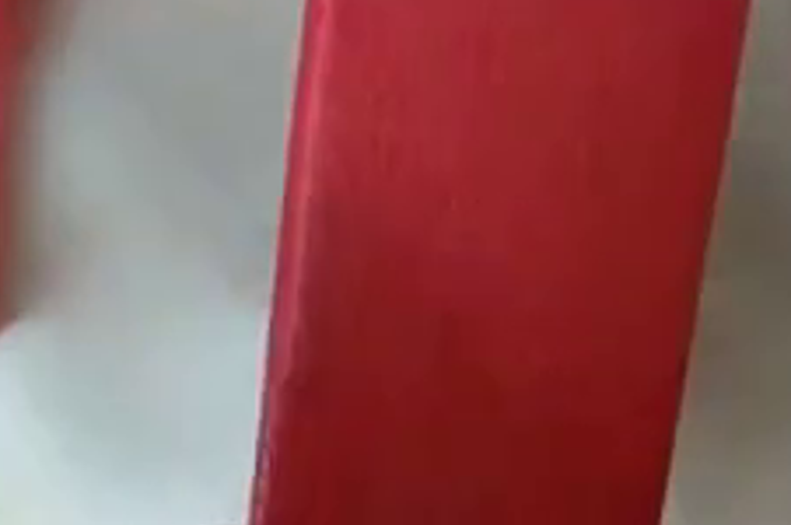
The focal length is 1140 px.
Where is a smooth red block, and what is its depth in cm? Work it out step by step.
Location: (512, 64)
Opposite edges: (271, 332), (685, 381)
Apparent size = √((685 − 271)² + (381 − 332)²) = 417 px
Physical size ≈ 3.0 cm
Distance from the camera = focal length × physical size / apparent size = 1140 × 3.0 / 417 = 8.2 cm
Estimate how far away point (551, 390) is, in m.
0.081
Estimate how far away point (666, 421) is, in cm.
8.1
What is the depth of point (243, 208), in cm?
13.1
